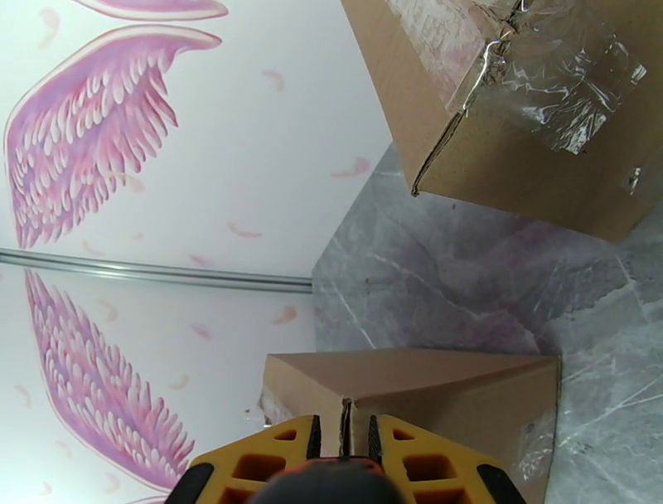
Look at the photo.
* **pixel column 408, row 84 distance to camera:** 119 mm.
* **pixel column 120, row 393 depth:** 616 mm.
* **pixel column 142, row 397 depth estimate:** 632 mm.
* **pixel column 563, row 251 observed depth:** 214 mm.
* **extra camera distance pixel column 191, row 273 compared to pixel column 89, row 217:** 215 mm.
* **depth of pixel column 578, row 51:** 68 mm.
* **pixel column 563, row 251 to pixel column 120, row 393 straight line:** 837 mm.
